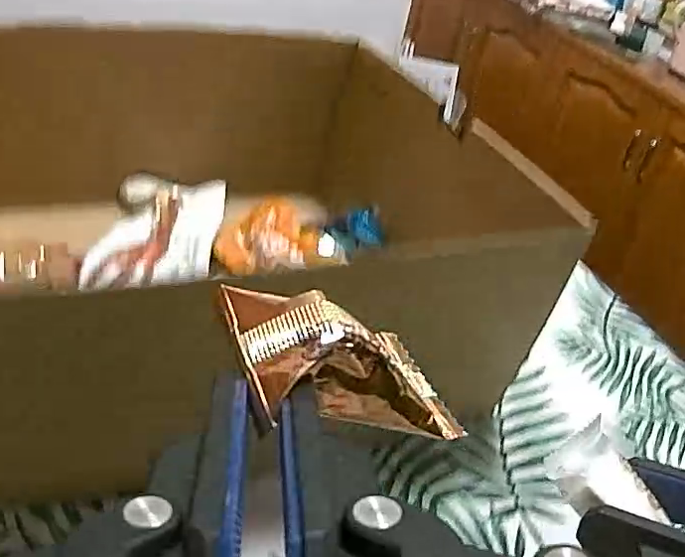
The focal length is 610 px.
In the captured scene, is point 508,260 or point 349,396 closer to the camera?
point 349,396

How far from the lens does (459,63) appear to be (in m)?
2.017

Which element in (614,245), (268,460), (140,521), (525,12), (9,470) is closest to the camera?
(140,521)

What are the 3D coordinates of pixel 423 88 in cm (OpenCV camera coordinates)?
(5.0, -11.1, 34.9)

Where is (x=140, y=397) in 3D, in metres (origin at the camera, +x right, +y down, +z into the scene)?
(-0.065, 0.040, 0.190)

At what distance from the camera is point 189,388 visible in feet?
0.645

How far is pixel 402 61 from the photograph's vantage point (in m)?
2.119

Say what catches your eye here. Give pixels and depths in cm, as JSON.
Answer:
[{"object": "open cardboard box", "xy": [37, 370], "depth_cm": 16.3}, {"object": "copper foil snack packet", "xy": [335, 370], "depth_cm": 12.7}]

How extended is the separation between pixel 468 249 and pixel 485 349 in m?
0.075

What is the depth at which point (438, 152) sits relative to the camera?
341mm

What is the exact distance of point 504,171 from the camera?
11.69 inches

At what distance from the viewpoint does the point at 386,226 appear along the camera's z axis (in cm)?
39.1

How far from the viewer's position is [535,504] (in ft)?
0.925

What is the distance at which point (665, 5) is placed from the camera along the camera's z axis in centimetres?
159.0

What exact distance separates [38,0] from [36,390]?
6.246 feet

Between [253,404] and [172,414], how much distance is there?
0.097 metres

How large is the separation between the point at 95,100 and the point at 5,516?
253 millimetres

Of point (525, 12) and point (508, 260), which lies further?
point (525, 12)
